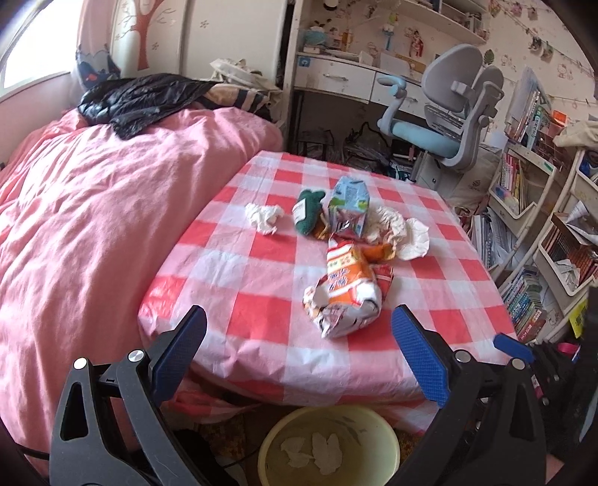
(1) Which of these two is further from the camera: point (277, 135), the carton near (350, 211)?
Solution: point (277, 135)
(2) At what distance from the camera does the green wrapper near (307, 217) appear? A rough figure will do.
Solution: 310 millimeters
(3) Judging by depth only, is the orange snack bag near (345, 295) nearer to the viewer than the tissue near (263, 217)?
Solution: yes
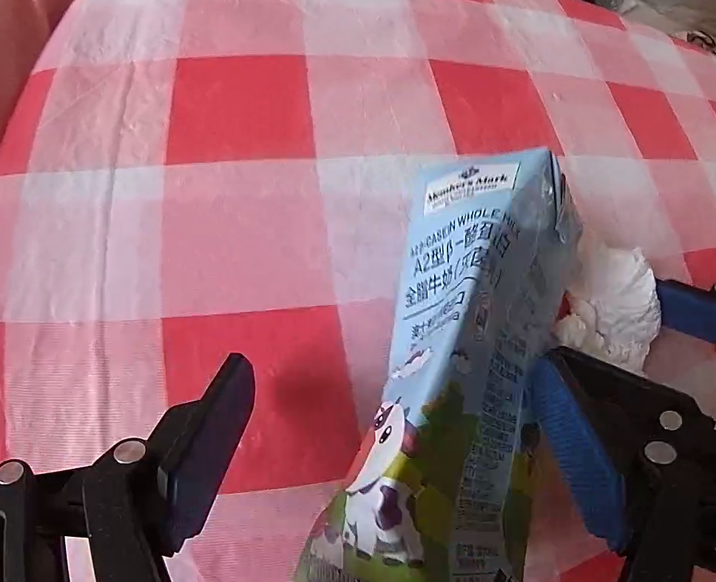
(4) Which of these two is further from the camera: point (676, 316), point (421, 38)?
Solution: point (421, 38)
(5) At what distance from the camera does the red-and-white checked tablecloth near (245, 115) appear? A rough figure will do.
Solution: 159 millimeters
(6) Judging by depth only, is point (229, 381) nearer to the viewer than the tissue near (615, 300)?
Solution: yes
